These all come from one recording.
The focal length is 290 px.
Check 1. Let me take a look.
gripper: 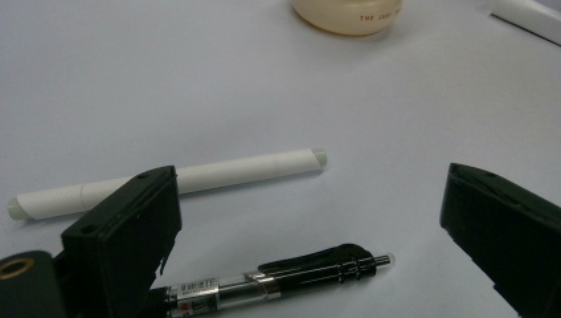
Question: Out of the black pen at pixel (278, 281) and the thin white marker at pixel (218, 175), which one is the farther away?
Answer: the thin white marker

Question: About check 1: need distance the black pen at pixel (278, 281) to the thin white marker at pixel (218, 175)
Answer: 5.9 cm

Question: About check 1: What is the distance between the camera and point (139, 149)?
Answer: 16.1 cm

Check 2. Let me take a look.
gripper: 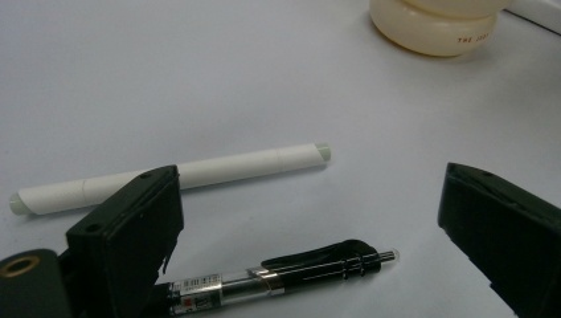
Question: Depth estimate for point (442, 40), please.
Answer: 21.6 cm

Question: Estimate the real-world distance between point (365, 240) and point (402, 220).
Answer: 2.4 cm

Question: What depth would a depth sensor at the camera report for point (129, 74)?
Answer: 19.1 cm

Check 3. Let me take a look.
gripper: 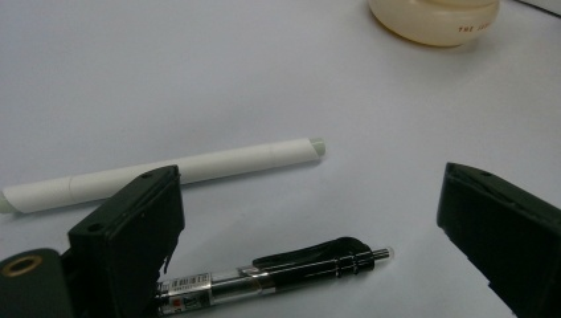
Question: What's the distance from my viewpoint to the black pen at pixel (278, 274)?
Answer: 11.5 cm

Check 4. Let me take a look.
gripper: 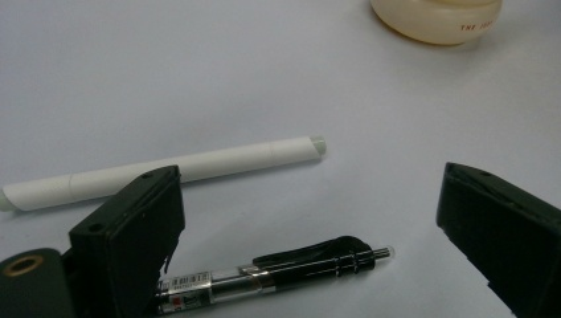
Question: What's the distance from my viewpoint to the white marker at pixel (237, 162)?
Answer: 14.2 cm

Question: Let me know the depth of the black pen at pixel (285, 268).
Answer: 11.6 cm

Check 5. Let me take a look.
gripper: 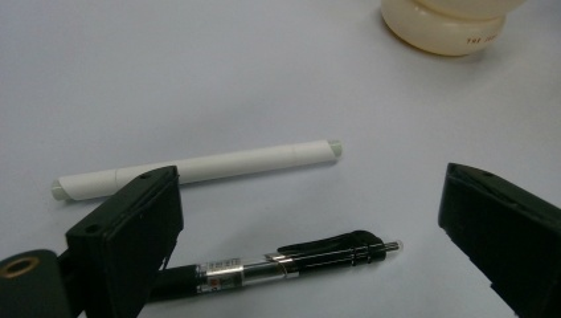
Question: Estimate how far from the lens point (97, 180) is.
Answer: 13.9 cm

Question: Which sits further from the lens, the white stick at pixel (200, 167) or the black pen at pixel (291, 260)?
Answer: the white stick

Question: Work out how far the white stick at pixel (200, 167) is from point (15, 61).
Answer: 15.8 cm

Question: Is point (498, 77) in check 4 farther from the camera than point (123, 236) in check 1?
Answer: yes

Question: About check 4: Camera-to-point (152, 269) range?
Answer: 7.6 cm

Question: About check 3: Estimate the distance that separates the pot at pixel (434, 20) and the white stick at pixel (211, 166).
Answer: 18.9 cm

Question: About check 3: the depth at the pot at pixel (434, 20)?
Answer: 20.5 cm

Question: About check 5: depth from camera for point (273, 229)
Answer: 14.6 cm

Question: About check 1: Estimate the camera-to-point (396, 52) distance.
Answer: 24.7 cm

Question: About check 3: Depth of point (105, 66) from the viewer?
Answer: 18.5 cm

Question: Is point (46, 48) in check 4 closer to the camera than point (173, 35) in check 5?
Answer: yes

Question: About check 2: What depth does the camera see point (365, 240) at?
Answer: 13.9 cm

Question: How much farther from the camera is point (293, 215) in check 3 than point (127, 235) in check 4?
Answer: 7.5 cm

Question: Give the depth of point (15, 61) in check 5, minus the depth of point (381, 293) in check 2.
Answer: 6.6 cm

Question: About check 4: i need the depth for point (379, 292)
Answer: 12.2 cm

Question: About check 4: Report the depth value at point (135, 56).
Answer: 19.1 cm

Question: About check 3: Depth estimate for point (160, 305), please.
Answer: 10.5 cm

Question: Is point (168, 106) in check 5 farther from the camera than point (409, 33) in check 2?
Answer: no

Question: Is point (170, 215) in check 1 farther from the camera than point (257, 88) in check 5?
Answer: no

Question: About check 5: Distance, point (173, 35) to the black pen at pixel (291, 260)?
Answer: 19.2 cm

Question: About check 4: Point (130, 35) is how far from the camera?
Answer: 20.3 cm

